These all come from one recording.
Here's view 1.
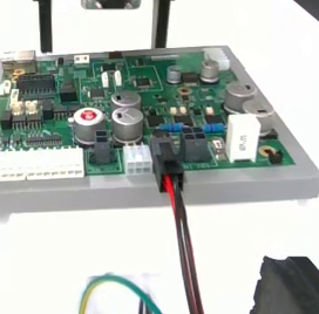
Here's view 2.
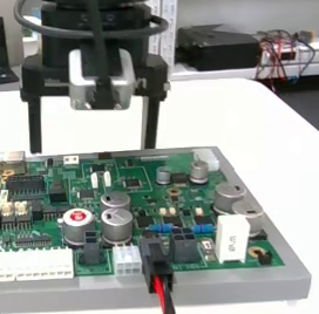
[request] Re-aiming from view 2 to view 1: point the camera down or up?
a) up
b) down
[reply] b
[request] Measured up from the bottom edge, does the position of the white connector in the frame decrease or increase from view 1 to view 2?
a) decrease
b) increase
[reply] a
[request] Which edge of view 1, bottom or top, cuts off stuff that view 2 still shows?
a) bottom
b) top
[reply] b
